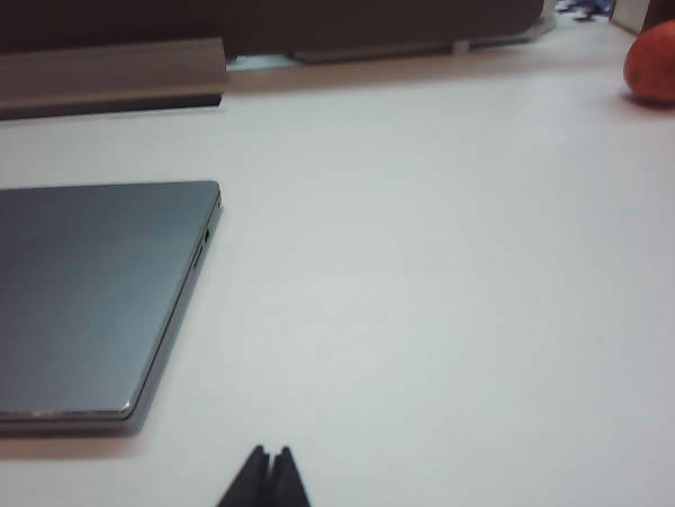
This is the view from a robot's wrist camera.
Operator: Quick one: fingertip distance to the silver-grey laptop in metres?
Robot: About 0.275 m.
